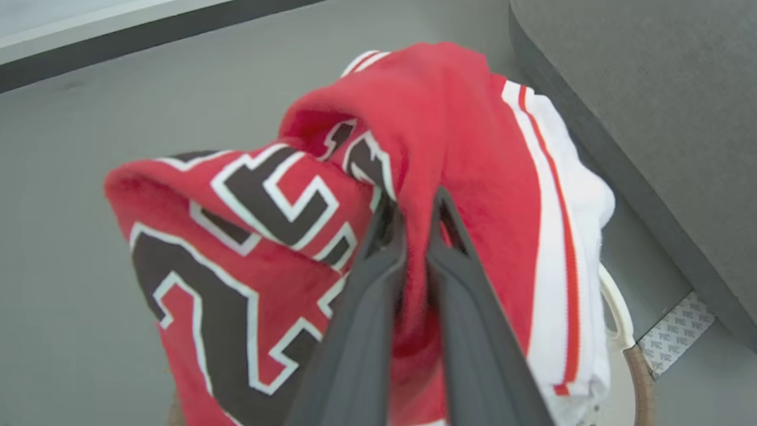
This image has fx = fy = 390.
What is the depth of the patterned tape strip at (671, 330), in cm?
45.2
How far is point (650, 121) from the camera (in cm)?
37.5
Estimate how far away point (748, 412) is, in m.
0.423
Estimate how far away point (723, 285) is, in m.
0.380
